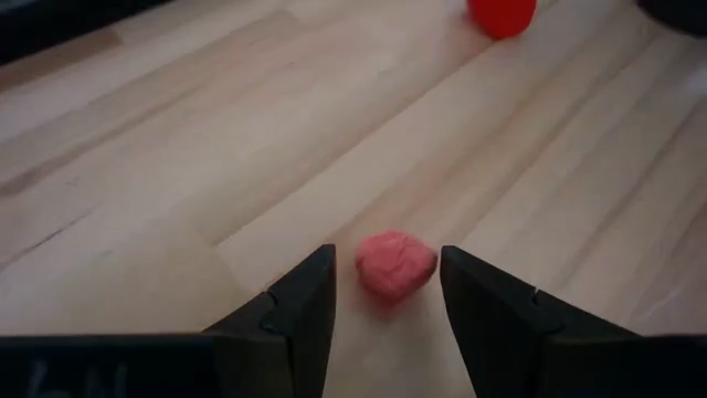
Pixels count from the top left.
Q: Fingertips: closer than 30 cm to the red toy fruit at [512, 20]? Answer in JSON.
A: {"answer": true}
